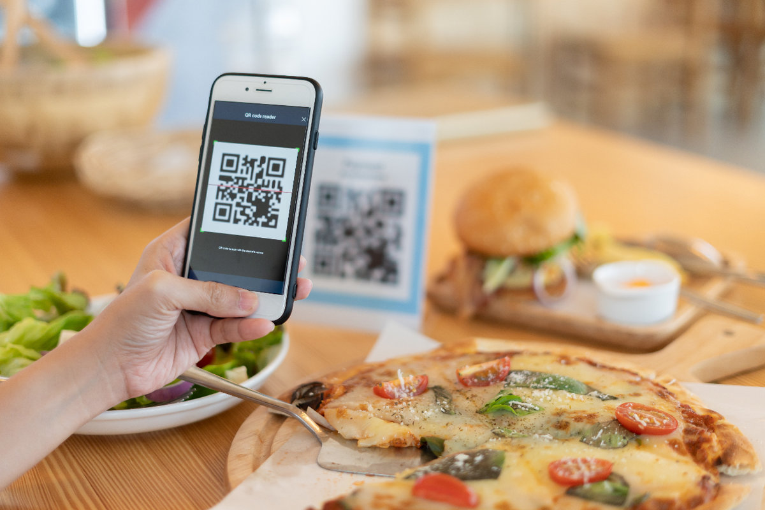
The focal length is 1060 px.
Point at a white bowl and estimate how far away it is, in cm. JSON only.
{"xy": [178, 409], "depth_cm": 65.0}
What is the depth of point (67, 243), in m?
1.004
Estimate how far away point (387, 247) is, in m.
0.812
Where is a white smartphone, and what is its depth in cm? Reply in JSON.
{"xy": [254, 186], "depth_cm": 66.2}
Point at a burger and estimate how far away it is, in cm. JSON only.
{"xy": [511, 243], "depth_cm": 82.4}
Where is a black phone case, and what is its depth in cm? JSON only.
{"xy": [306, 185], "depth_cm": 64.9}
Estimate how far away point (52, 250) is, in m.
0.988
